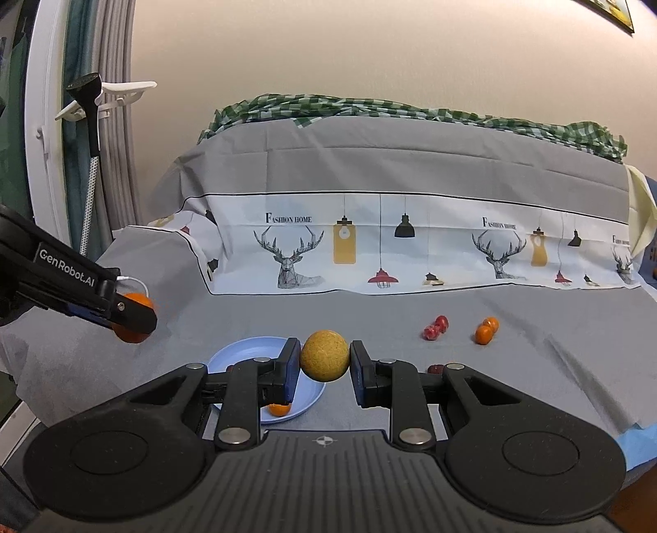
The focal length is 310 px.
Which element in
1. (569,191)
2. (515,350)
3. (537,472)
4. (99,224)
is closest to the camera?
(537,472)

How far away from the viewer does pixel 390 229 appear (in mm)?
821

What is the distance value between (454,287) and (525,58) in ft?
3.00

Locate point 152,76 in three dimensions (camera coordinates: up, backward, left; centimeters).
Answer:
(76.1, -85.6, 67.1)

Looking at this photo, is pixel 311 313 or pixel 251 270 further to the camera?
pixel 251 270

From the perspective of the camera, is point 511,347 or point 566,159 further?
point 566,159

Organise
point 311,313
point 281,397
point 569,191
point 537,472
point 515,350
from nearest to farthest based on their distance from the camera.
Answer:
point 537,472 < point 281,397 < point 515,350 < point 311,313 < point 569,191

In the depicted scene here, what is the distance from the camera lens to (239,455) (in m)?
0.05

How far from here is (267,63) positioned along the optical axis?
83.8cm

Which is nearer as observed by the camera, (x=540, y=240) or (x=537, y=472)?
(x=537, y=472)

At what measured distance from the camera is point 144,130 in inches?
37.47

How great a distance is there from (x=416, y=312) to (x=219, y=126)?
0.82 meters

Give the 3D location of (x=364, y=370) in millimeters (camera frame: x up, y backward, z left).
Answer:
(-33, -102, -13)

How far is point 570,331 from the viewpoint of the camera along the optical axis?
1.763 feet

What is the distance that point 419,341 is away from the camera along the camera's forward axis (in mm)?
576

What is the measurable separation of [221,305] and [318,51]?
846 millimetres

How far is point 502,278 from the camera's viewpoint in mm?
783

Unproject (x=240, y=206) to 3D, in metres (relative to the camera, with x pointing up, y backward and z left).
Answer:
(0.188, -0.812, 0.239)

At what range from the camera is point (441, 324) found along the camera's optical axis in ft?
1.94

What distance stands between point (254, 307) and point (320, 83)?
73.1cm

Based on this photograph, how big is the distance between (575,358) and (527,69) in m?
0.99

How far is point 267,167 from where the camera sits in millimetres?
812

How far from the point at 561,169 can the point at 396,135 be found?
57.1 centimetres
